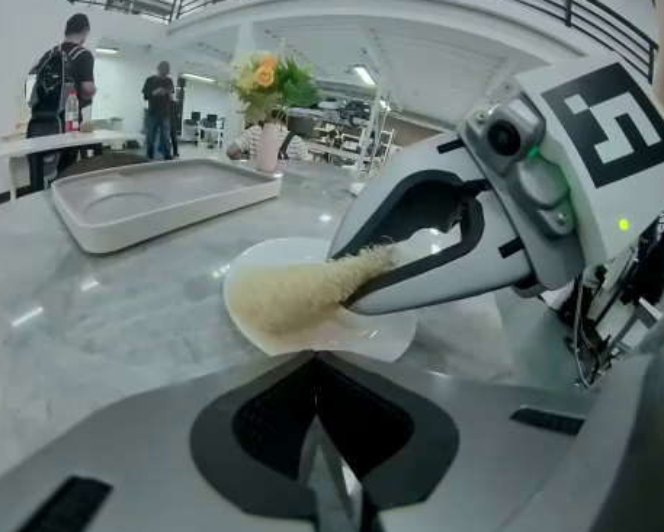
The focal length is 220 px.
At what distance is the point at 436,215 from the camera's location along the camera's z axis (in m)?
0.156

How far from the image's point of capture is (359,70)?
3.111 meters

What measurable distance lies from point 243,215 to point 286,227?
6.2cm

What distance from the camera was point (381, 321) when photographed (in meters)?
0.167

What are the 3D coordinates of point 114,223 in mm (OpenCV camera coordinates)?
(-182, -32, 131)

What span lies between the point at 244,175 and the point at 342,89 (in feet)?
9.269

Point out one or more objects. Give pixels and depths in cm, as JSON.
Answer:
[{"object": "bristles", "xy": [289, 295], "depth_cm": 11.2}, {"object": "plate", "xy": [387, 339], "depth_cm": 15.3}]

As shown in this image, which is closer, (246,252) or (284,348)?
(284,348)

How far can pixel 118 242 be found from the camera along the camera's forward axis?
14.0 centimetres

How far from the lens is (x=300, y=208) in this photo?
1.145 feet

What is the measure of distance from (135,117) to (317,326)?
6.417 m

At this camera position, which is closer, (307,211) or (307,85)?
(307,211)

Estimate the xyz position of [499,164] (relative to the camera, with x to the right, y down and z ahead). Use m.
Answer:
(0.088, -0.050, 0.093)

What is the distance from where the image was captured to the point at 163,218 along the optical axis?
0.177 metres

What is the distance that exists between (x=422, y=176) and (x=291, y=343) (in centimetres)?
12.6

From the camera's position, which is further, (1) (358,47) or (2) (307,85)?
(1) (358,47)

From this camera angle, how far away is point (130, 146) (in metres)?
3.482

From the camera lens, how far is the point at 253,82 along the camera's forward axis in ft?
1.176
